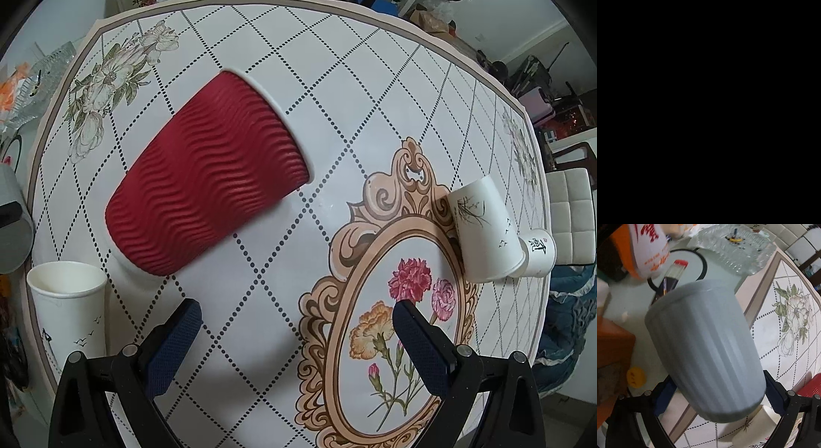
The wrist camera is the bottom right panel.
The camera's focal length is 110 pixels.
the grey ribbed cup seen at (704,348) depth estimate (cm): 6.1
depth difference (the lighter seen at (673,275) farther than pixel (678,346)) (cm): 6.7
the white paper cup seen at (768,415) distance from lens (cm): 11.7
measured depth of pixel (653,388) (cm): 12.4
